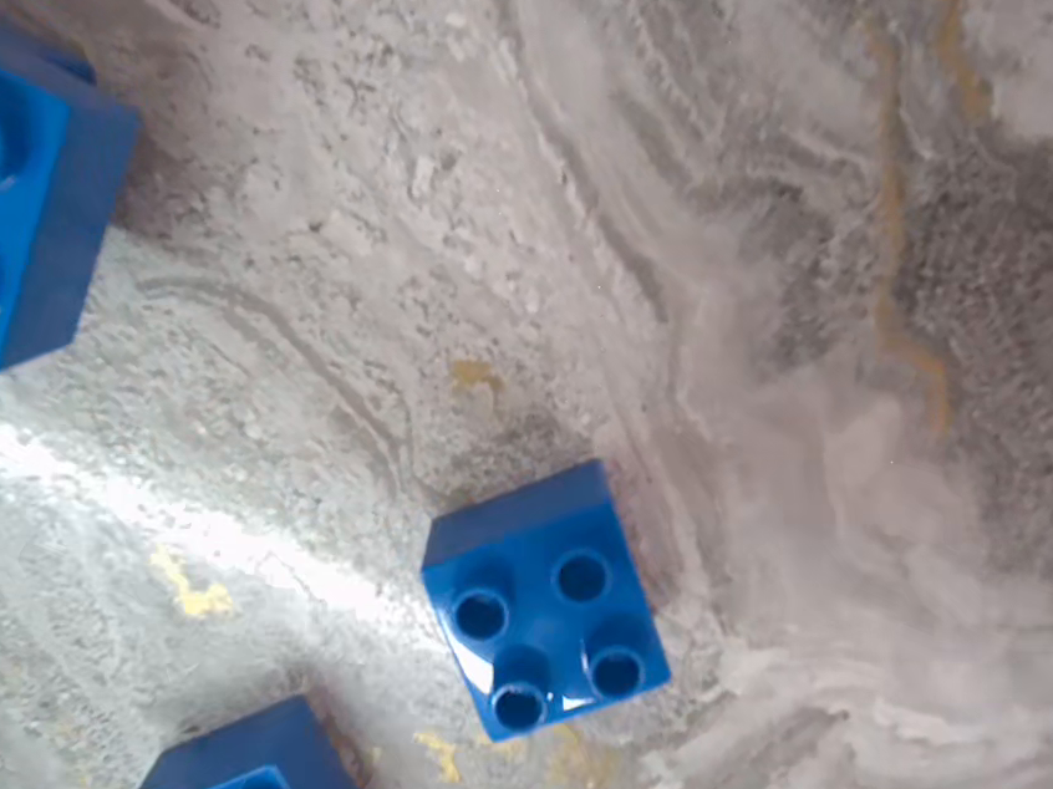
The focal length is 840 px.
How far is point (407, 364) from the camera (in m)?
0.14
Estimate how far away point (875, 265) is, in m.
0.13
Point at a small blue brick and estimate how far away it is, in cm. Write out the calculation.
Position in the image: (533, 584)
Edges: (445, 635), (636, 571)
Size in pixels = √((636 − 445)² + (635 − 571)²) = 201 px
Real size ≈ 3.0 cm
Distance = focal length × real size ÷ size in pixels = 840 × 3.0 ÷ 201 = 12.5 cm
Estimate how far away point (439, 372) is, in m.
0.14
